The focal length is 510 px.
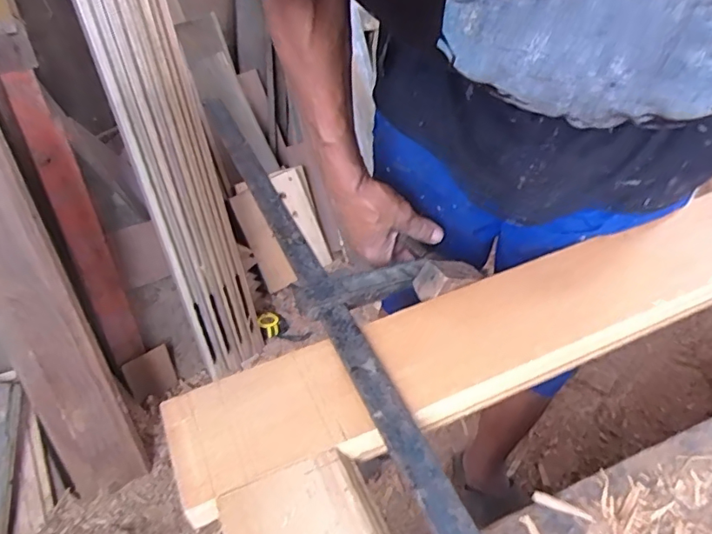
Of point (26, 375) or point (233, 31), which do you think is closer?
point (26, 375)

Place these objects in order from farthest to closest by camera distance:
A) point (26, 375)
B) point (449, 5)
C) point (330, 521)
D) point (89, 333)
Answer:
1. point (89, 333)
2. point (26, 375)
3. point (330, 521)
4. point (449, 5)

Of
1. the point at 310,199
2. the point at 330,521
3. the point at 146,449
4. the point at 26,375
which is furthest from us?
the point at 310,199

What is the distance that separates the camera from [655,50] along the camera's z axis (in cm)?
25.9

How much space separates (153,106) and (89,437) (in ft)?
1.967

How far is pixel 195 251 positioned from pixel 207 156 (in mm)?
196

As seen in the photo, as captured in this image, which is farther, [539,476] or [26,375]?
[539,476]

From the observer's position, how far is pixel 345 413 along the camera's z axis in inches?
15.98

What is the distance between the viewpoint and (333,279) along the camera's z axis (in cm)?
49.4

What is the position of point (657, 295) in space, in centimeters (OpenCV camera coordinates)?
(27.2, 2.6, 48.3)

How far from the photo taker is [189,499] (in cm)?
35.8

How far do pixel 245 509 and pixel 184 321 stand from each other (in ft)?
2.992

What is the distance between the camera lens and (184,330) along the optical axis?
1196 millimetres

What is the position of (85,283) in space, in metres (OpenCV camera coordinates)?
(-0.562, 0.035, 1.016)

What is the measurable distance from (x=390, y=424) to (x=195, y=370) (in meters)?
0.920

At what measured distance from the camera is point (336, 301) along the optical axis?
468 millimetres

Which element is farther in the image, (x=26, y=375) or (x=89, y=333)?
(x=89, y=333)

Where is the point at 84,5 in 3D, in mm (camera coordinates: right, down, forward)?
(-426, -410, 769)

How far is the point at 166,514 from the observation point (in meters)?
0.902

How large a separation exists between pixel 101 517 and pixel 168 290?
1.621 ft

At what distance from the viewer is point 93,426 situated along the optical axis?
2.865ft

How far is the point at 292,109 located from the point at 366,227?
3.488 feet

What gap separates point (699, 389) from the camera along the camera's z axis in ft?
3.773
